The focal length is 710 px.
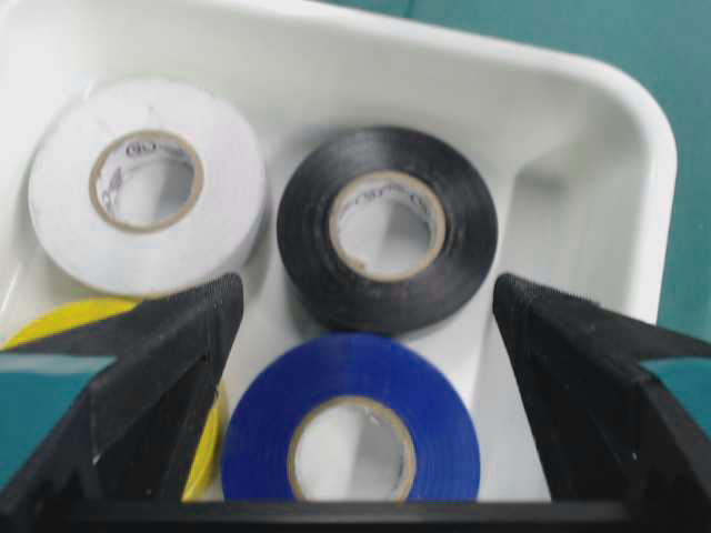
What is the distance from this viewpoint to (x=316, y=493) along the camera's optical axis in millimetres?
205

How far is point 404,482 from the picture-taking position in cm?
19.8

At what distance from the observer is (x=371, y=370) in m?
0.205

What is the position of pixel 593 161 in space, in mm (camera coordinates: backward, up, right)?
(-222, 32, 78)

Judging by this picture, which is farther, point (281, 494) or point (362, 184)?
point (362, 184)

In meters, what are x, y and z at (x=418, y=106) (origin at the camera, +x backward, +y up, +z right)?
(-0.227, 0.050, 0.024)

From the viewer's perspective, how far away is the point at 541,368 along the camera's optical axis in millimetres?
140

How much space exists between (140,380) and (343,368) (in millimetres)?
101

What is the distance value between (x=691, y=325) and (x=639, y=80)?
9.0cm

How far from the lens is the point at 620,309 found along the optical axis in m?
0.197

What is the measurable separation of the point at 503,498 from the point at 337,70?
0.141m

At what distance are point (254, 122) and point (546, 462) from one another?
0.156 metres

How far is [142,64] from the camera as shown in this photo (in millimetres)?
240

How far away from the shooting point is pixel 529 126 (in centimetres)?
22.4

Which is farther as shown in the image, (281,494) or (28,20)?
(28,20)

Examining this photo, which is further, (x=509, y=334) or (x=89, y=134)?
(x=89, y=134)

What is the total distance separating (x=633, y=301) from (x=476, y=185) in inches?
2.31

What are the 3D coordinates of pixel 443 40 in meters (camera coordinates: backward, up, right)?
(-0.202, 0.064, 0.029)

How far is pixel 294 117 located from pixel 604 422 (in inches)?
6.47

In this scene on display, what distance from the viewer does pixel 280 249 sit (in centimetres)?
21.5

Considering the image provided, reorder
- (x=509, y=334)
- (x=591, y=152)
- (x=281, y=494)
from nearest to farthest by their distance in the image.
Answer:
1. (x=509, y=334)
2. (x=281, y=494)
3. (x=591, y=152)

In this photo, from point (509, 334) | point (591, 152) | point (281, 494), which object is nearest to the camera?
point (509, 334)

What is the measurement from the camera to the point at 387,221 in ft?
0.760
